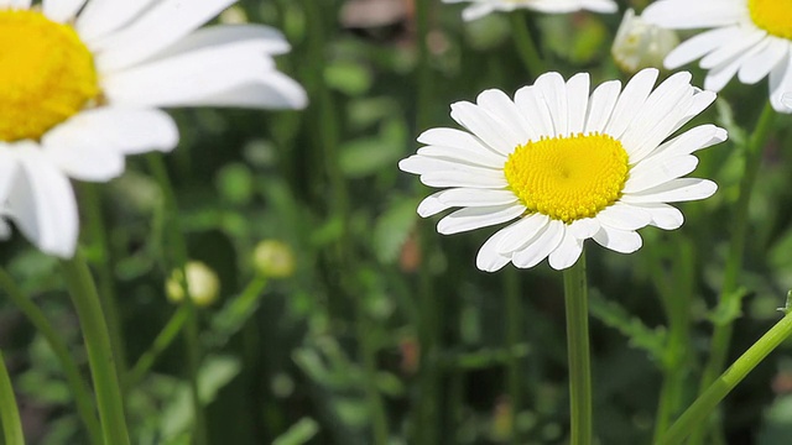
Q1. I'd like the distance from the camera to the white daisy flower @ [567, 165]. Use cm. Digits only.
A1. 21.3

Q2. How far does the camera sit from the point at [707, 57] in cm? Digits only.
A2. 25.2

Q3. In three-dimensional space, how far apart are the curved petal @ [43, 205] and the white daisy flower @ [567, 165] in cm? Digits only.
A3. 6.7

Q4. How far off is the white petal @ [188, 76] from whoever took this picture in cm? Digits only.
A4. 19.2

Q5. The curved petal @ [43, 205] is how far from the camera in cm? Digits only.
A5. 18.4

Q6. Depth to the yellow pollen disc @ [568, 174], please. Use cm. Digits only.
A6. 21.1

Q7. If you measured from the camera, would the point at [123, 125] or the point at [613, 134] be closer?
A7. point at [123, 125]

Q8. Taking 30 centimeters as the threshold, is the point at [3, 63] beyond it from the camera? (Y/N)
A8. N.

